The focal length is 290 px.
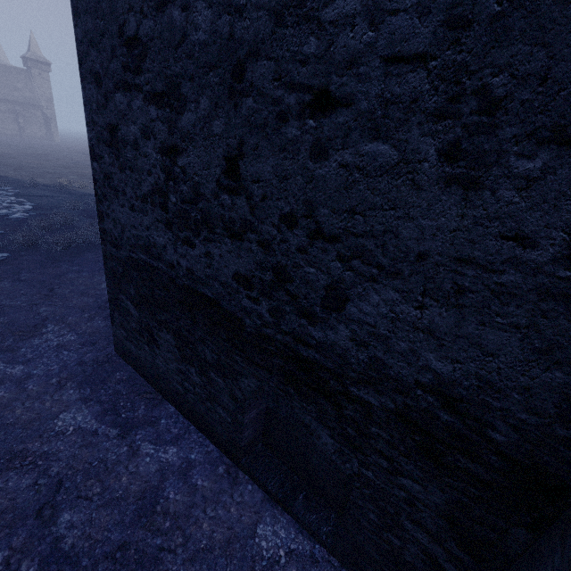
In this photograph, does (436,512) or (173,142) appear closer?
(436,512)

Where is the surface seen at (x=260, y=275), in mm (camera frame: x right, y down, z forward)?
(-238, -96, 2668)

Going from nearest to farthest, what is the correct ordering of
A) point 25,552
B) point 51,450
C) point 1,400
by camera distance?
point 25,552 < point 51,450 < point 1,400

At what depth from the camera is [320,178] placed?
2037 mm

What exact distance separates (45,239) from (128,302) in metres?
8.90

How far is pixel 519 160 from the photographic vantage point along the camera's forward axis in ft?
4.56

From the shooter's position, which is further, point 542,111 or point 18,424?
point 18,424

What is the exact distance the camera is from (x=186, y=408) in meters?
4.41

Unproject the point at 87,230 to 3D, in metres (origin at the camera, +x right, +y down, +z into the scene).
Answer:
(-7.98, -2.22, 11.53)

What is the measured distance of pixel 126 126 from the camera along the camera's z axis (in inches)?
135

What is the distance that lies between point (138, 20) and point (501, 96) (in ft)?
11.0

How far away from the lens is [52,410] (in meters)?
4.35

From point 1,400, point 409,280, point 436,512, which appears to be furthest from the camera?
point 1,400

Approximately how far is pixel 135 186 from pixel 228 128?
188 cm

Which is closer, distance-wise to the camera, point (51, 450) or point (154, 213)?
point (154, 213)

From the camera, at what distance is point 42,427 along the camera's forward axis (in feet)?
13.4

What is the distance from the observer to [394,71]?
5.23 feet

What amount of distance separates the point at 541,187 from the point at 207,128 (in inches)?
97.5

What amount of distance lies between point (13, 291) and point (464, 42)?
9.73 m

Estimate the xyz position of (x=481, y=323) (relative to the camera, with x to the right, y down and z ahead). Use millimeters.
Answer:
(1154, 223, 1682)

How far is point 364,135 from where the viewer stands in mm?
1781

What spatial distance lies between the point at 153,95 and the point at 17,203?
16910 millimetres

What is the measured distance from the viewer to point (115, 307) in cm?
509
